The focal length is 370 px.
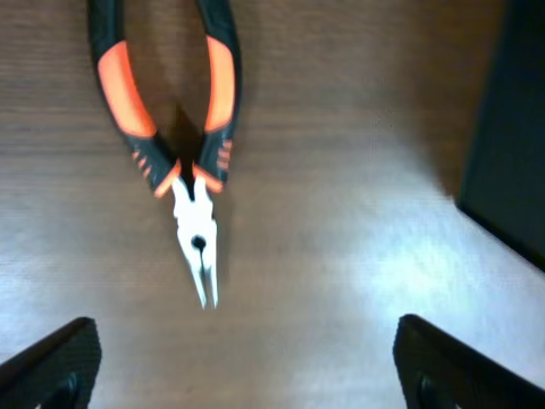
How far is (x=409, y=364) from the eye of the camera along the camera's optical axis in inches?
3.54

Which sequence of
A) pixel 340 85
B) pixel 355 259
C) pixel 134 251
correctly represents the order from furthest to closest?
pixel 355 259 > pixel 134 251 > pixel 340 85

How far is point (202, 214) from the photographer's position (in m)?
0.178

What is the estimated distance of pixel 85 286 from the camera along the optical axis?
199 mm

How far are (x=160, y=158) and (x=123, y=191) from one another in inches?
1.38

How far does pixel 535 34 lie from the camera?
151mm

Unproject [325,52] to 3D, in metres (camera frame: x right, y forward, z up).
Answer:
(0.023, 0.165, 0.067)

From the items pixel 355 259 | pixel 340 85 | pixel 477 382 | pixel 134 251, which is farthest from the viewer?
pixel 355 259

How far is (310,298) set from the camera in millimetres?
228

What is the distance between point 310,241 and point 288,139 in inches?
2.42

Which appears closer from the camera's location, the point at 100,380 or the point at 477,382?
the point at 477,382

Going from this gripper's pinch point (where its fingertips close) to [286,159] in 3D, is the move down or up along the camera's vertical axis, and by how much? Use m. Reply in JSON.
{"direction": "up", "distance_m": 0.056}

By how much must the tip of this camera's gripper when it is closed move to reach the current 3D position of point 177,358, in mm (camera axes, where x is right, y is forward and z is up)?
(-54, 139, -65)

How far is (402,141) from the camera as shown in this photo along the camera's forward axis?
0.190m

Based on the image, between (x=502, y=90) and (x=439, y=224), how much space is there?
0.261 ft

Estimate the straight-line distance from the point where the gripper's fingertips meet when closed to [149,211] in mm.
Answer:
110

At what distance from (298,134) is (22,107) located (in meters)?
0.124

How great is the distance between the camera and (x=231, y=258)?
206 millimetres

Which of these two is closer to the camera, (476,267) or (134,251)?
(134,251)

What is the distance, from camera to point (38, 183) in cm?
16.9

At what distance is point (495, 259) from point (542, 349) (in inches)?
4.28

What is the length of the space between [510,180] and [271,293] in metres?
0.134

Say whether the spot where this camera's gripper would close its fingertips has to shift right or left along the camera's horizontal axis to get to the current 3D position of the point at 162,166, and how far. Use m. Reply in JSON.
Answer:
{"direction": "left", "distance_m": 0.041}

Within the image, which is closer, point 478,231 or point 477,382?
point 477,382

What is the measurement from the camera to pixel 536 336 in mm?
279

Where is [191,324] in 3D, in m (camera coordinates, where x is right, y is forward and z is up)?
(-0.050, 0.223, -0.073)

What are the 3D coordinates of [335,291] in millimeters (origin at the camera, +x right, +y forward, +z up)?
(38, 229, -53)
